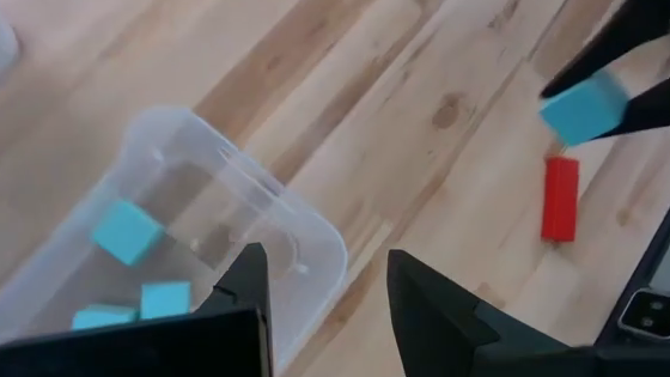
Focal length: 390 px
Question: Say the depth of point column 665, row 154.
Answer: Around 0.404m

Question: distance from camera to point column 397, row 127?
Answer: Around 0.322m

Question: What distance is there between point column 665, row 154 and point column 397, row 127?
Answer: Around 0.302m

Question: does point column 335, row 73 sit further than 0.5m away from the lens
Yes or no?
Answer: No

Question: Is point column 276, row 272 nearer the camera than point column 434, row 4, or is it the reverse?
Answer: Point column 276, row 272

